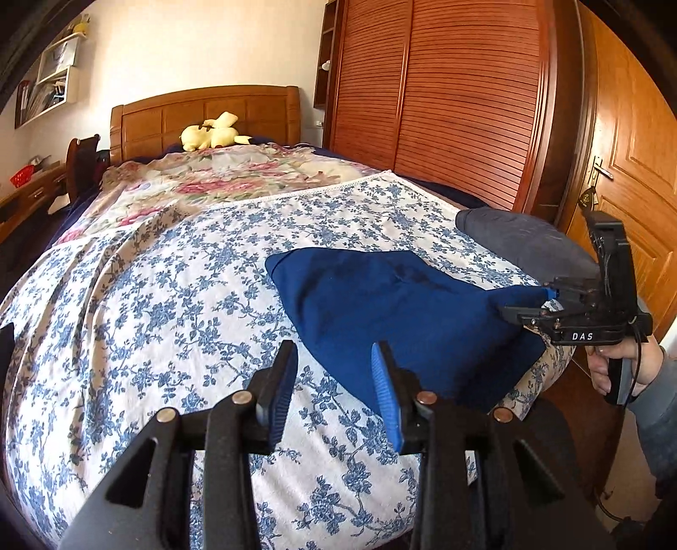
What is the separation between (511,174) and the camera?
687 millimetres

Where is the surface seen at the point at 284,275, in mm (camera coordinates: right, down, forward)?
(-75, -7, 369)

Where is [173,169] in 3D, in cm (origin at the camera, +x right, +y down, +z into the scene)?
(-90.7, -62.4, 114.5)

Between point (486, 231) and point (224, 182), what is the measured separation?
3.181ft

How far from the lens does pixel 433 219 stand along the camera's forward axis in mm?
680

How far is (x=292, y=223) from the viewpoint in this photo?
62.4 cm

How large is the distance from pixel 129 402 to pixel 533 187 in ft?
3.49

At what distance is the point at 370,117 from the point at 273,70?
102.7cm

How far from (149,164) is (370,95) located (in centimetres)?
133.6

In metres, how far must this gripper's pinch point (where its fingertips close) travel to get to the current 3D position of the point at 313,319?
0.18

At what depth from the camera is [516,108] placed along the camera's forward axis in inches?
22.38

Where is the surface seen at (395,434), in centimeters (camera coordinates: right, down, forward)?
(1.8, 4.8, 6.9)

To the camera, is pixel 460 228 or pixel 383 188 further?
pixel 383 188

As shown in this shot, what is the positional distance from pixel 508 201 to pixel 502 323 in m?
0.74

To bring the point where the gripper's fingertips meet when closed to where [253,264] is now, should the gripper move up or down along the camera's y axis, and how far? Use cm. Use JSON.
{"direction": "up", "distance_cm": 6.4}

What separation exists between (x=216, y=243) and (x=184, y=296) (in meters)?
0.19

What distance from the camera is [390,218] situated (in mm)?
677

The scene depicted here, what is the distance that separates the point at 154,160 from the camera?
3.745 ft

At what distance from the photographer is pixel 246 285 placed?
40.8 centimetres

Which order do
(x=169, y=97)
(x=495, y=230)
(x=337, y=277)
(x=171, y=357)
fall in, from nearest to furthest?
(x=171, y=357)
(x=337, y=277)
(x=495, y=230)
(x=169, y=97)

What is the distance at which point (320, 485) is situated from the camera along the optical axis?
0.547ft

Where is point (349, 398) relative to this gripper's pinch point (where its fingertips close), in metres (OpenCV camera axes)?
(0.014, 0.084, 0.113)

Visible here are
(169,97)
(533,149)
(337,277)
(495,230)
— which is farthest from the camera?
(169,97)

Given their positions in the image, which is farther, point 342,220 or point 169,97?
point 169,97

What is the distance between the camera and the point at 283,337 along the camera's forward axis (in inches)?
12.54

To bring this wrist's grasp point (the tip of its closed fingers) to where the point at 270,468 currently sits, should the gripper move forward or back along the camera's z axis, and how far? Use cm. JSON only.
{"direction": "forward", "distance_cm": 4.3}

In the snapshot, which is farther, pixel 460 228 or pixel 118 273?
pixel 460 228
